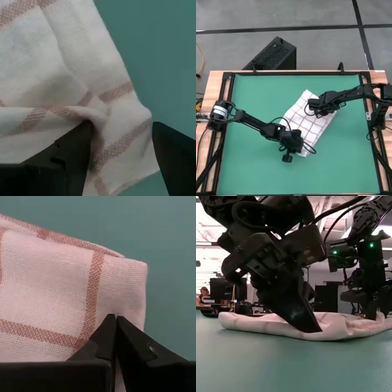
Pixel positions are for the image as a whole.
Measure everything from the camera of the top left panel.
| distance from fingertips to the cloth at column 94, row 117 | 0.02 metres |
